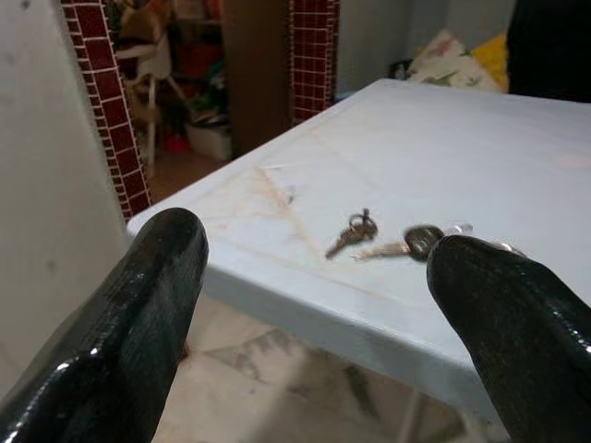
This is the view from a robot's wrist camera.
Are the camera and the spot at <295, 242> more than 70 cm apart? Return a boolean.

False

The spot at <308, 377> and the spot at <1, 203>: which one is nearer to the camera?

spot at <1, 203>

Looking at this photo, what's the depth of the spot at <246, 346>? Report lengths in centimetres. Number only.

106.6

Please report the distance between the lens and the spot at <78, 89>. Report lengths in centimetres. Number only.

64.7

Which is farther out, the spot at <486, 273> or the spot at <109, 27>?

spot at <109, 27>

